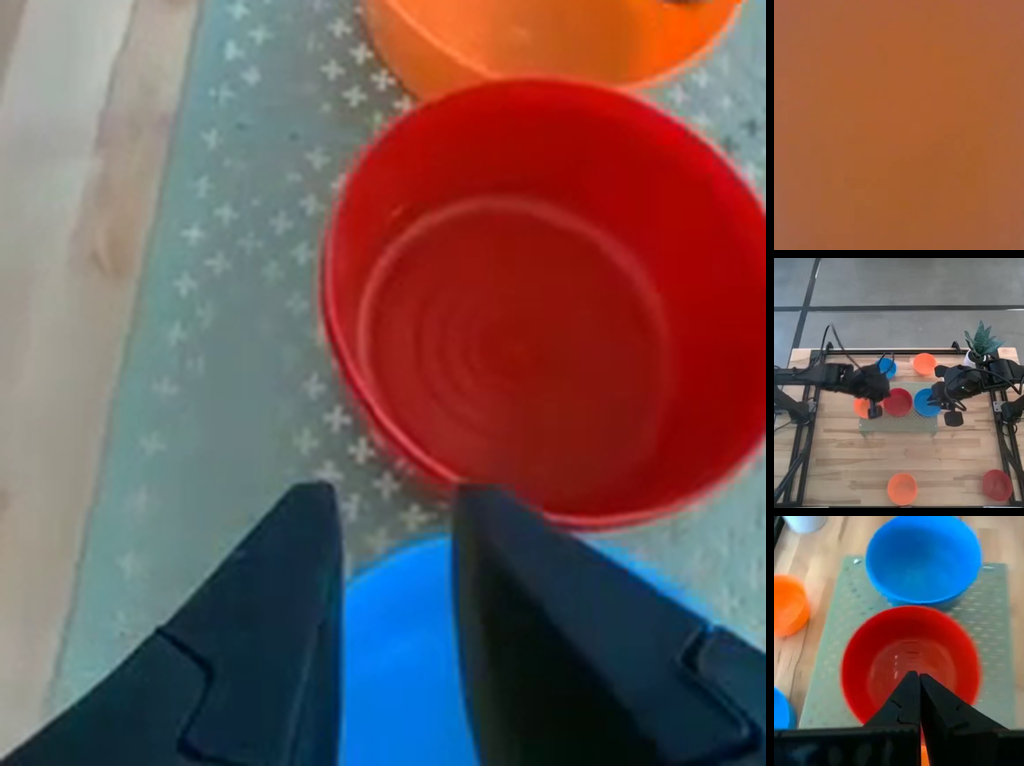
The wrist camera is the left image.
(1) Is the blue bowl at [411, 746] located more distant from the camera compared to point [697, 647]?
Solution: yes
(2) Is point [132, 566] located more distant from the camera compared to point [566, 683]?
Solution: yes
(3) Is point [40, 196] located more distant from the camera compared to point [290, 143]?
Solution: yes
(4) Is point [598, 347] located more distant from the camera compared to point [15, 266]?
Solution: no
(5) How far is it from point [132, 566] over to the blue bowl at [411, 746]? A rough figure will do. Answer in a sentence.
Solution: That's roughly 8cm.
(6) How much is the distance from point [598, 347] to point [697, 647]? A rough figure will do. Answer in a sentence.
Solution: It comes to 26cm.
